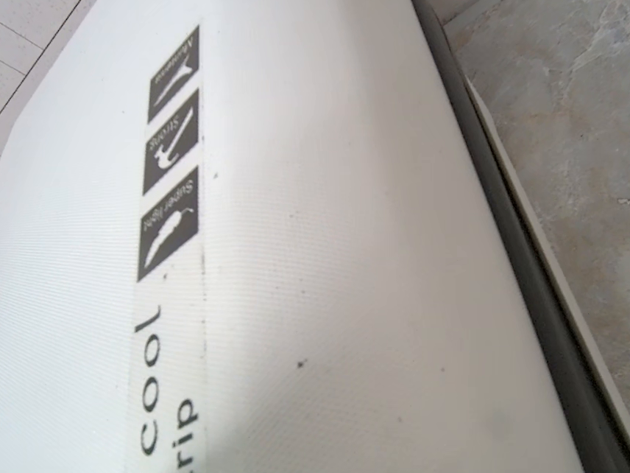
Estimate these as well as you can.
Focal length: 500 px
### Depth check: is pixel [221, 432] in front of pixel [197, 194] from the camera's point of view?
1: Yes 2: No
1

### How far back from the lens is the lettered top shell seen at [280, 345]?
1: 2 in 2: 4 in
2

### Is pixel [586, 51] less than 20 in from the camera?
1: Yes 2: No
1

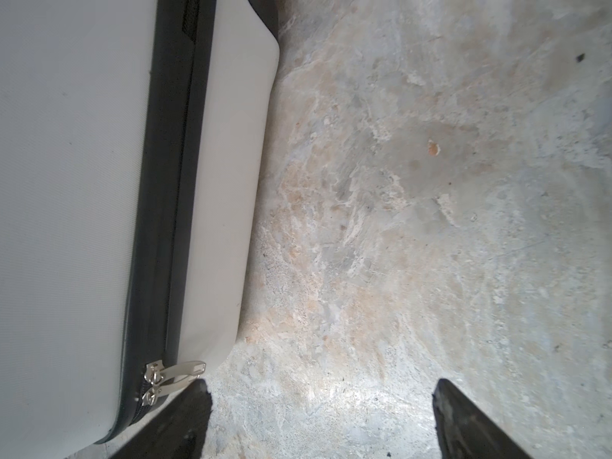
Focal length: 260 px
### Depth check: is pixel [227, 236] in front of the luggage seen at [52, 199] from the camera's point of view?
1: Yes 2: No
2

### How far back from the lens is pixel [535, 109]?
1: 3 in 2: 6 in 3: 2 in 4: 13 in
2

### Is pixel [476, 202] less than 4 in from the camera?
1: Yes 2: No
2

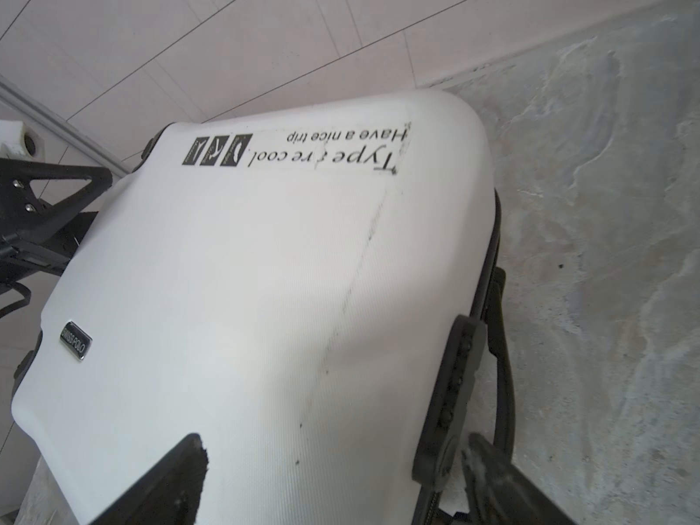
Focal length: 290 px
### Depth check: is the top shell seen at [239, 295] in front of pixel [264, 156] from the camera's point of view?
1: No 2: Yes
2

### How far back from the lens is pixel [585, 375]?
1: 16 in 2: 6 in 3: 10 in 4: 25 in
3

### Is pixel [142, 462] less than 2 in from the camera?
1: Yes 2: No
2

